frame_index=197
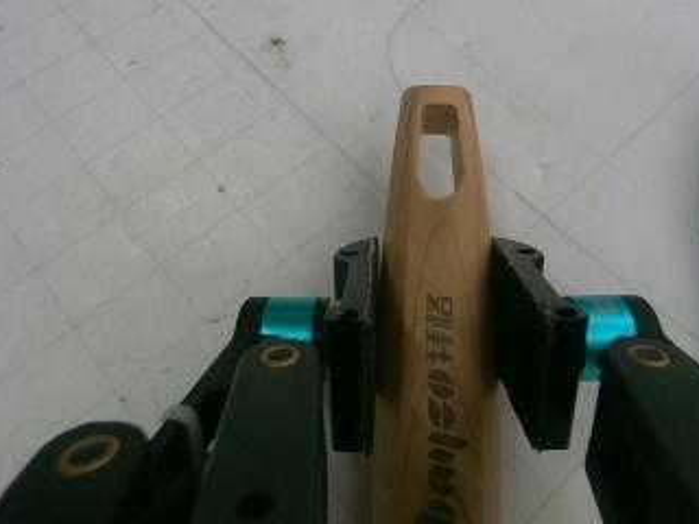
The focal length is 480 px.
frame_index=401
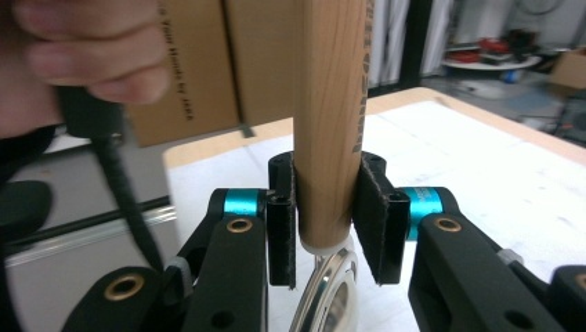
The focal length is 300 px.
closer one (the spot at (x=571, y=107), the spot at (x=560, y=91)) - the spot at (x=571, y=107)
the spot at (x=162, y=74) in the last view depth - 5.8 in
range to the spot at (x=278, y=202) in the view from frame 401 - 3.1 in
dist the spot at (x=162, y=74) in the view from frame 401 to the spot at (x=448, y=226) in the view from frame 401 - 5.6 in
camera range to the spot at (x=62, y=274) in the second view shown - 44.2 in
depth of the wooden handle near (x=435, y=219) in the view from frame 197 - 3.2 in
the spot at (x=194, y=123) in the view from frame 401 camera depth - 72.7 in
